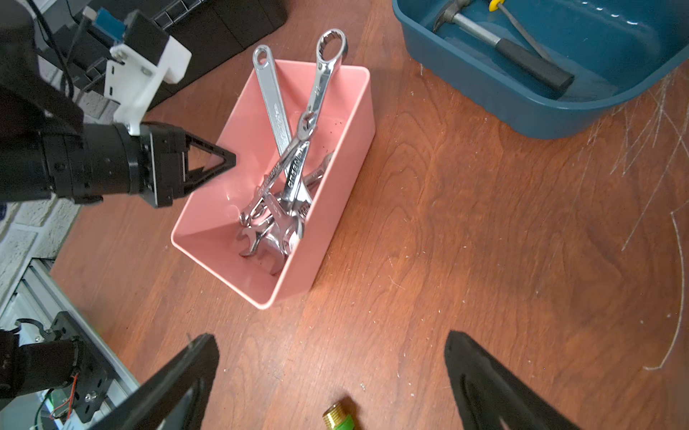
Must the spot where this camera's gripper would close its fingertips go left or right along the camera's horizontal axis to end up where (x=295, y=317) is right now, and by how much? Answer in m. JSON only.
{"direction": "left", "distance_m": 0.047}

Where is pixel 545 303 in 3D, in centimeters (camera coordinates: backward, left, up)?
(-20.4, -17.8, -7.2)

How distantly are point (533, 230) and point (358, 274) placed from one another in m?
0.170

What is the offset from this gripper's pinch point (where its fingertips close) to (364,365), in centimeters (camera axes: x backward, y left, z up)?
(-14.7, -2.9, -9.3)

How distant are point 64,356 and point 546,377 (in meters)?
0.614

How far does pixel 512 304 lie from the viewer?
0.211 metres

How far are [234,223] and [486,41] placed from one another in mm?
378

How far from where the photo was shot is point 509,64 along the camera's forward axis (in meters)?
0.267

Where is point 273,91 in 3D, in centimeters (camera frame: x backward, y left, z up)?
(-28.3, 7.3, 13.3)

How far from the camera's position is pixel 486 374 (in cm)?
7.7

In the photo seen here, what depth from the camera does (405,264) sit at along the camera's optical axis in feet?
0.830

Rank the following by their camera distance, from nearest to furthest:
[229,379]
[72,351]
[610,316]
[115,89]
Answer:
1. [610,316]
2. [115,89]
3. [229,379]
4. [72,351]

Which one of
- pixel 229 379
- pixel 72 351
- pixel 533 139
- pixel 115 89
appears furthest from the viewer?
pixel 72 351

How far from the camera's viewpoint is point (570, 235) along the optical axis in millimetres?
210

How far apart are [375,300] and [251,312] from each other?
0.527 feet

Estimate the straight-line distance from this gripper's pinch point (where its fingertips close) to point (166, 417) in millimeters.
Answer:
55

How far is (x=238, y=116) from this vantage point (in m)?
0.295

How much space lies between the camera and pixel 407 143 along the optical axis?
0.945 ft

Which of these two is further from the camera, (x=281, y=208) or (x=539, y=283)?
(x=281, y=208)

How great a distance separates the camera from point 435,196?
260mm

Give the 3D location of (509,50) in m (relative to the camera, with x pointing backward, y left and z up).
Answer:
(-0.259, -0.188, 0.162)

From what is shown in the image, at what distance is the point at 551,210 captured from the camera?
0.219 m

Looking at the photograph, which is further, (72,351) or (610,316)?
(72,351)

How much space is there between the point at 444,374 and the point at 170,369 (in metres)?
0.225

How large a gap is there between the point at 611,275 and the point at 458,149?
15.8cm

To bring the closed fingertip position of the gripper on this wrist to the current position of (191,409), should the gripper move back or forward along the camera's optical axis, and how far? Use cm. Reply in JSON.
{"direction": "back", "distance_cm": 1.8}

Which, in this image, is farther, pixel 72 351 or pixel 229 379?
pixel 72 351
